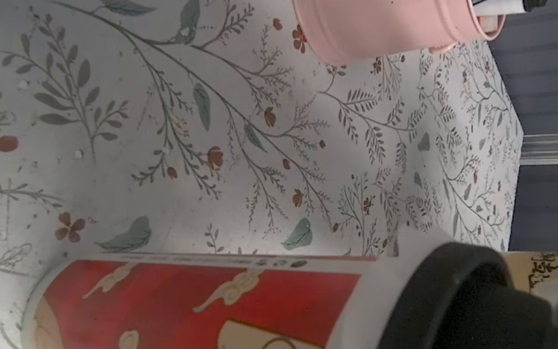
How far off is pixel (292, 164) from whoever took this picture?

Maybe 324 mm.

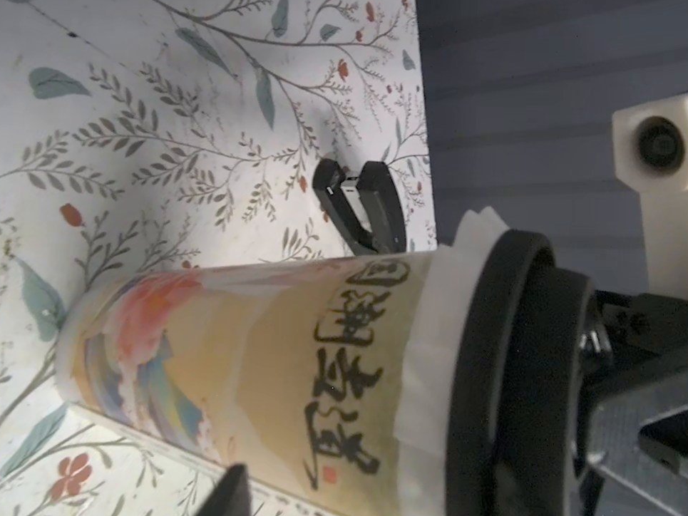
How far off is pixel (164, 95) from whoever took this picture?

Maybe 229 mm.

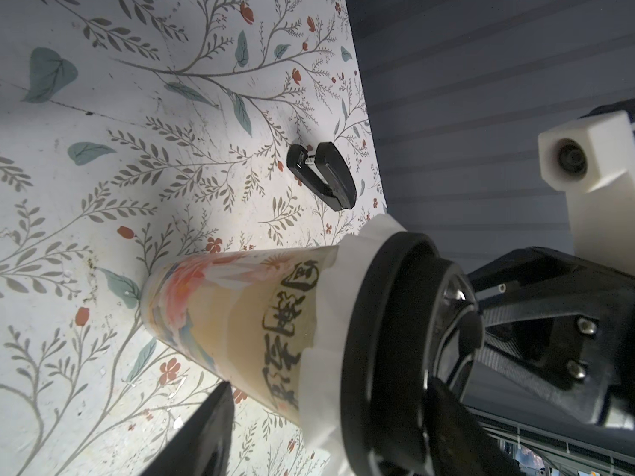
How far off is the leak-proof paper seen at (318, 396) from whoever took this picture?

Maybe 85 mm.

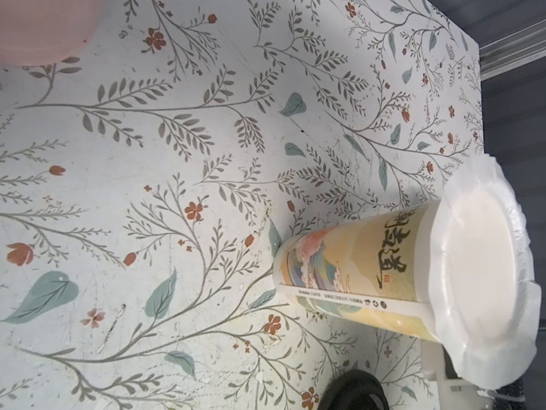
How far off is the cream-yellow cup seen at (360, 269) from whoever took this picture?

Maybe 204 mm.

